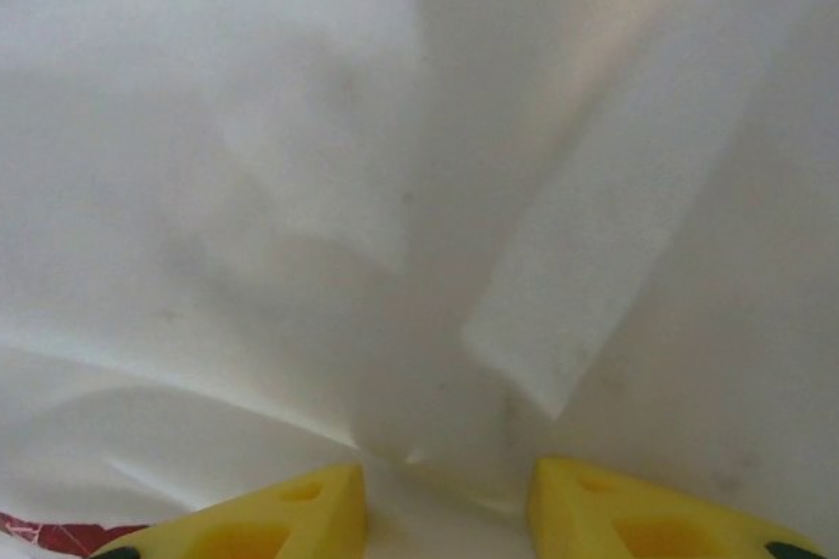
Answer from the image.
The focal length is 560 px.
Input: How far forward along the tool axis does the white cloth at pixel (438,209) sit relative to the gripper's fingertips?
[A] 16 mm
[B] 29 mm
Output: [A]
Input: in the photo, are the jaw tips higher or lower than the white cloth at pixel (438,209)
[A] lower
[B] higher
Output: [A]
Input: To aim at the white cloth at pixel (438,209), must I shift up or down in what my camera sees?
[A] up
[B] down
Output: [A]
